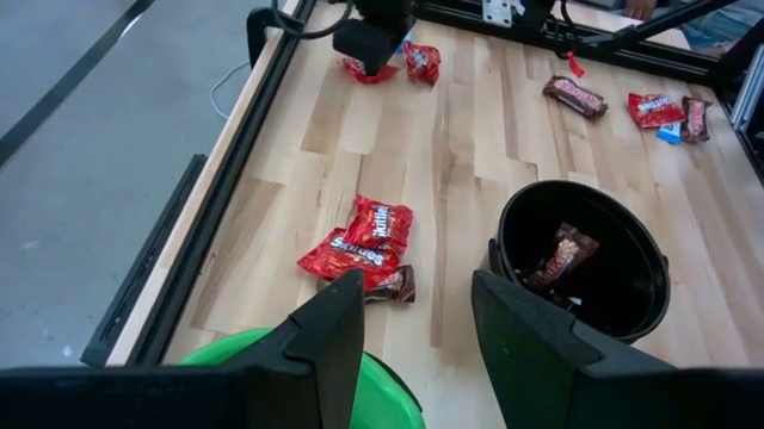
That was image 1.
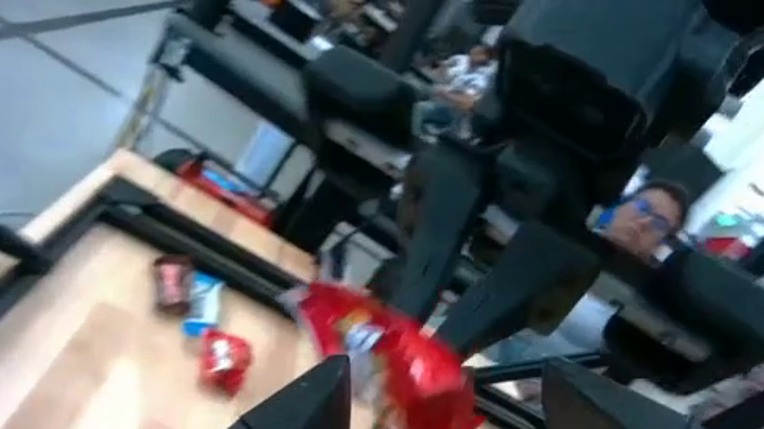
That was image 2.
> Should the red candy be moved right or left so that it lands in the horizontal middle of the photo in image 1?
Left.
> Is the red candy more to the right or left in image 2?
Left.
